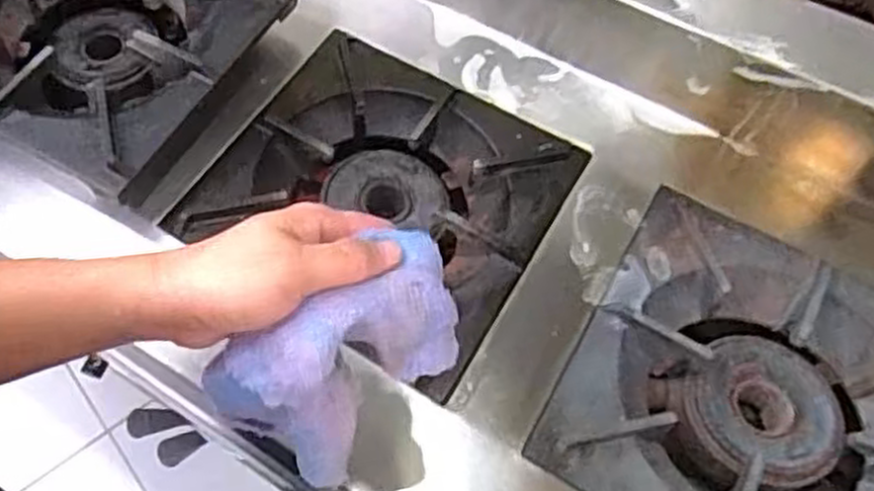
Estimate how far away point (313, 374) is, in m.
0.384
